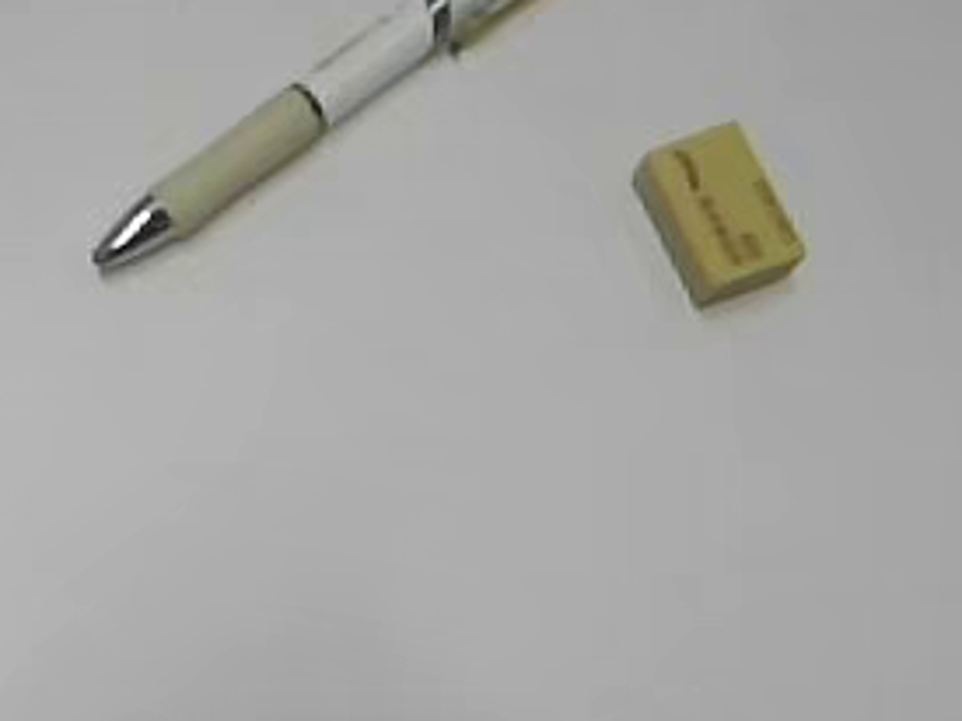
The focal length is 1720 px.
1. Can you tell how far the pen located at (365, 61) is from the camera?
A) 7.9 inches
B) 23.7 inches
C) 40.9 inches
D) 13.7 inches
D)
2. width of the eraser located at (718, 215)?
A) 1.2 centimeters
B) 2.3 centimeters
B)
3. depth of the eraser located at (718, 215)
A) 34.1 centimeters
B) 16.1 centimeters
A)
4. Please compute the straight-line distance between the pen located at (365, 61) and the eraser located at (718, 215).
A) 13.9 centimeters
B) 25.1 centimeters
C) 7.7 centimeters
C)
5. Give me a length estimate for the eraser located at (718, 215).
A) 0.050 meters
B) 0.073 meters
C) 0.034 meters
C)
